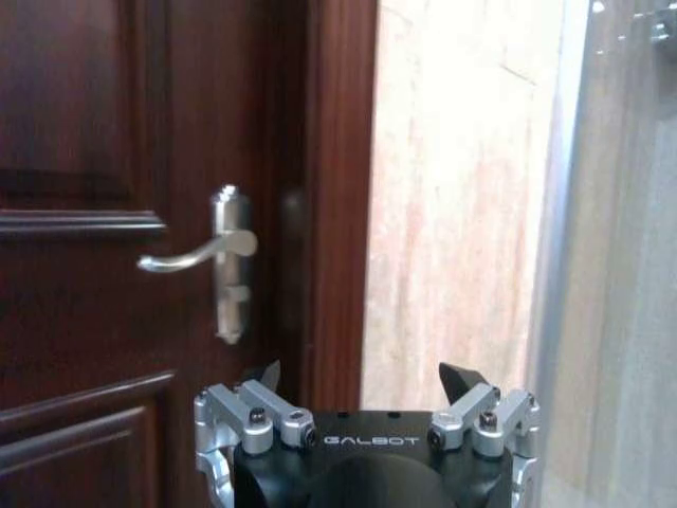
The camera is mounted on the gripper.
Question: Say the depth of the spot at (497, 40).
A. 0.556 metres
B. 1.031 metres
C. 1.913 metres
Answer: A.

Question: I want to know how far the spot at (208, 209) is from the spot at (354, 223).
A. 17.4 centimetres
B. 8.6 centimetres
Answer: A.

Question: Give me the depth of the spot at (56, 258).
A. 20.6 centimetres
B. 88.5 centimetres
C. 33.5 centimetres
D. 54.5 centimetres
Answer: C.

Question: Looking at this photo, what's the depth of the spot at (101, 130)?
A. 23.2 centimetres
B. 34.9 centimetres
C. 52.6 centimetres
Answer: B.

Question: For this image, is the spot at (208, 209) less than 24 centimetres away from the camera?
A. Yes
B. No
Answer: B.

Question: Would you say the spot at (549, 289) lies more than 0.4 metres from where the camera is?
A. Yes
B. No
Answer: A.

